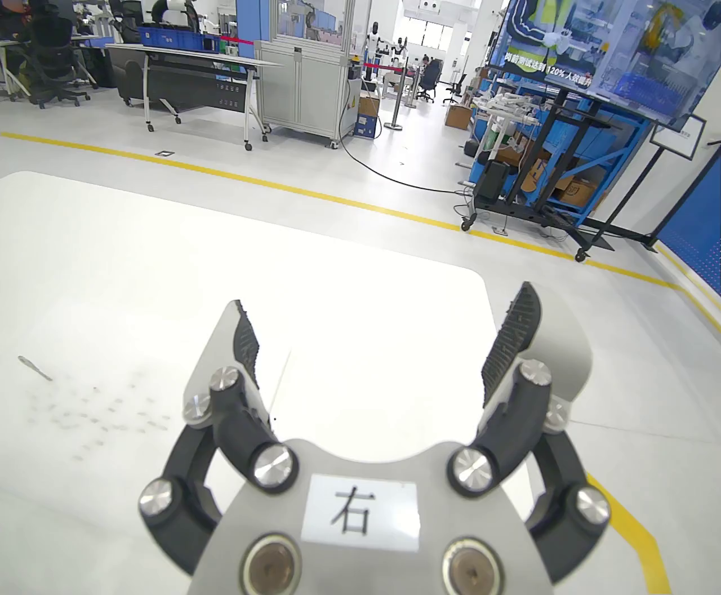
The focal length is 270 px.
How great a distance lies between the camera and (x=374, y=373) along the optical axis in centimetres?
32.6

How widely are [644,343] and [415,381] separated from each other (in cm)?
202.3

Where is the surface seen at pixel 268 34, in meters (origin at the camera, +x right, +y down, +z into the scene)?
(-0.981, -2.621, 2.665)

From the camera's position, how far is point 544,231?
236.5 cm

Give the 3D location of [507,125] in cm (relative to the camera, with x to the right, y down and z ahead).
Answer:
(131.5, -141.8, 235.2)

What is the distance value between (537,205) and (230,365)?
2753 mm

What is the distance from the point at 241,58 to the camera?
7.911ft

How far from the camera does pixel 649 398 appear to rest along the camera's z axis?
1220 millimetres

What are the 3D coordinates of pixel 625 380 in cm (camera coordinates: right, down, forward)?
(135.1, 50.3, 128.4)

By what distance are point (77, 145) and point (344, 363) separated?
3.710 metres

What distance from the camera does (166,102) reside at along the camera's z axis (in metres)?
2.901

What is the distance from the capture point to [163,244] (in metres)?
0.426

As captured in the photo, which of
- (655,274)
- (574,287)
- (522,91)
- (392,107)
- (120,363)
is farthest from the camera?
(392,107)

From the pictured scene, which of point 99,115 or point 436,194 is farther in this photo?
point 99,115

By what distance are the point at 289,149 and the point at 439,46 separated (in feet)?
14.143

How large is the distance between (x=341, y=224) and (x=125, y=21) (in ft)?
13.119

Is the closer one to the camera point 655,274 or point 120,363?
point 120,363

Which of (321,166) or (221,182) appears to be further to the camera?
(321,166)

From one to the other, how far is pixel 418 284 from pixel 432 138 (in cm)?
436.8

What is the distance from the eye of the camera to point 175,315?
335 mm

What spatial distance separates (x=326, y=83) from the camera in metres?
2.741

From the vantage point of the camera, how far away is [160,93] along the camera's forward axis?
2.709m

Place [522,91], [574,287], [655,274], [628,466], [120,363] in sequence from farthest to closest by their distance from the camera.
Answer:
[522,91] → [655,274] → [574,287] → [628,466] → [120,363]
